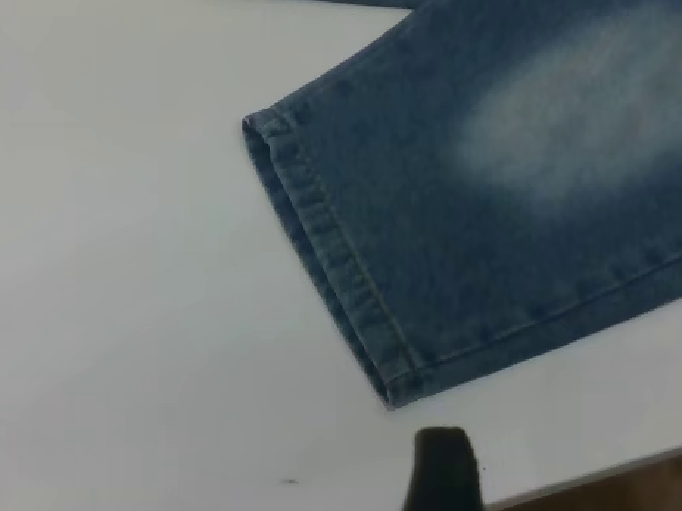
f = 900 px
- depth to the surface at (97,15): 536 mm.
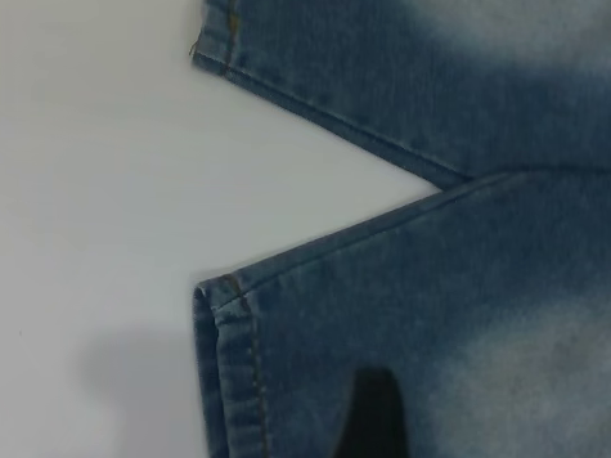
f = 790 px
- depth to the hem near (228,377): 316 mm.
